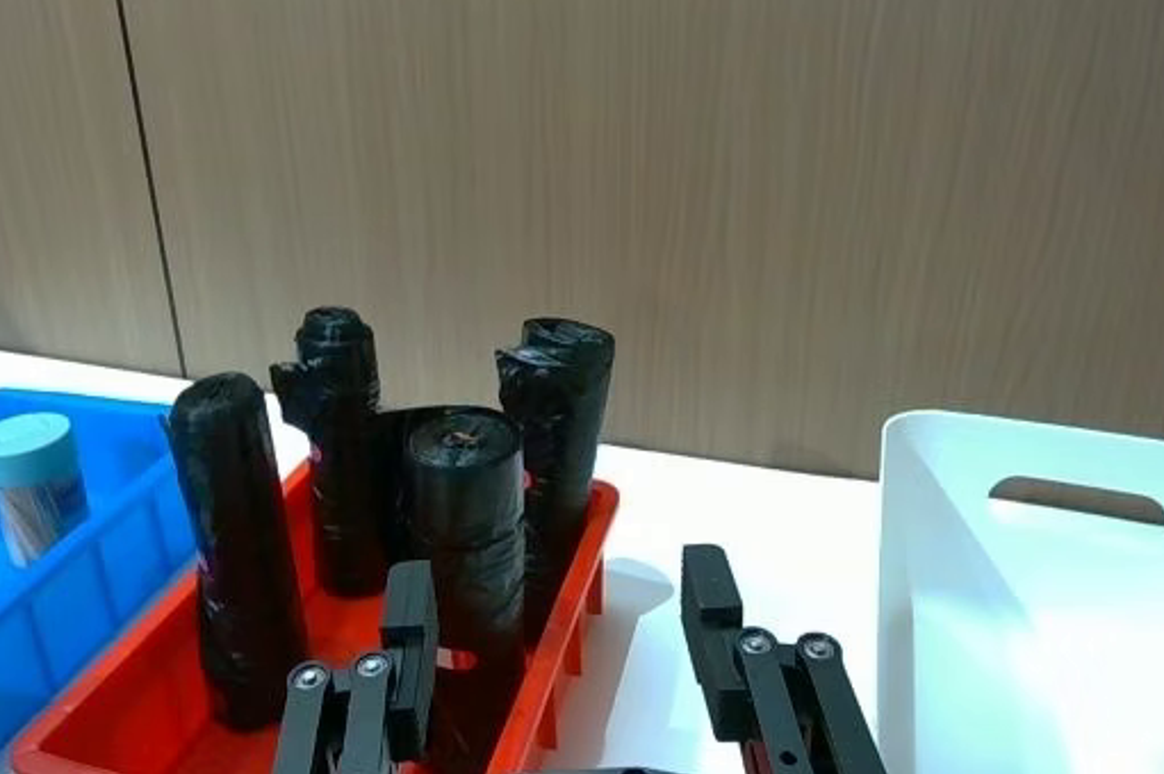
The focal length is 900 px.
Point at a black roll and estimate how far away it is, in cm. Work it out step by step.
Position in the image: (251, 624)
Edges: (202, 556), (288, 544)
Span in the image = sqrt((288 - 202)**2 + (556 - 544)**2) = 87 px
Physical span ~ 3.6 cm
Distance from the camera = focal length * physical span / span in the image = 900 * 3.6 / 87 = 37.2 cm
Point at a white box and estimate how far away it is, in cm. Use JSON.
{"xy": [1076, 663], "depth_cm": 44.0}
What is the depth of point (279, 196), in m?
0.67
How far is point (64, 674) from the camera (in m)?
0.43
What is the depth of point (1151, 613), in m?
0.44
